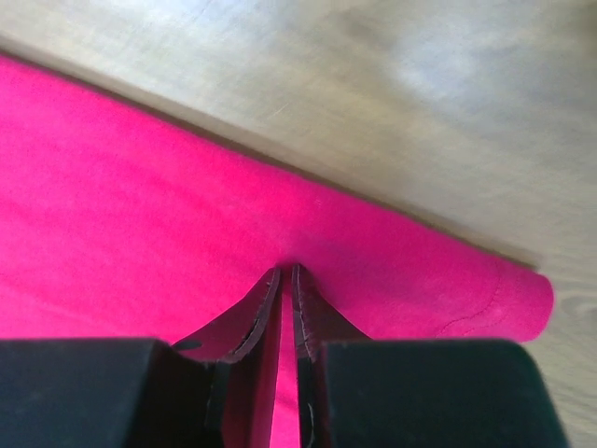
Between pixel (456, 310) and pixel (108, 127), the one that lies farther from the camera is pixel (456, 310).
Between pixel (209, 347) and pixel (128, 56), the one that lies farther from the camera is pixel (128, 56).
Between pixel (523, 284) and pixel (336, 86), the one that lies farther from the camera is pixel (523, 284).
